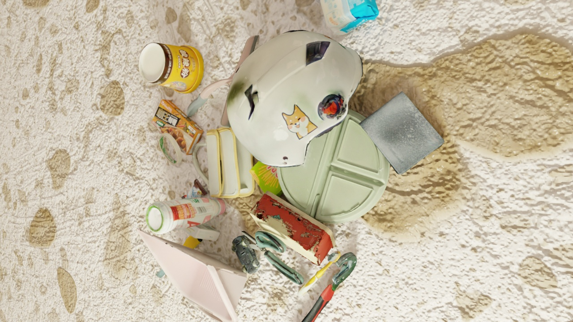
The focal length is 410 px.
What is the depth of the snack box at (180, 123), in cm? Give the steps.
Edge pixels: (158, 106), (197, 142)
True size ≈ 13.6 cm
Size in pixels = √((197 − 158)² + (142 − 106)²) = 53 px
Distance from the camera = focal length × true size / size in pixels = 410 × 13.6 / 53 = 105.2 cm
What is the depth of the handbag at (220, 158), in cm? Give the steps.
Edge pixels: (223, 127), (223, 198)
True size ≈ 16.7 cm
Size in pixels = 198 − 127 = 71 px
Distance from the camera = focal length × true size / size in pixels = 410 × 16.7 / 71 = 96.4 cm
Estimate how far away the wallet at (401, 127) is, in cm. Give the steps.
Edge pixels: (382, 105), (423, 158)
True size ≈ 11.8 cm
Size in pixels = √((423 − 382)² + (158 − 105)²) = 67 px
Distance from the camera = focal length × true size / size in pixels = 410 × 11.8 / 67 = 72.2 cm
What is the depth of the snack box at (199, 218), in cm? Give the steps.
Edge pixels: (152, 204), (223, 212)
True size ≈ 17.3 cm
Size in pixels = √((223 − 152)² + (212 − 204)²) = 71 px
Distance from the camera = focal length × true size / size in pixels = 410 × 17.3 / 71 = 99.9 cm
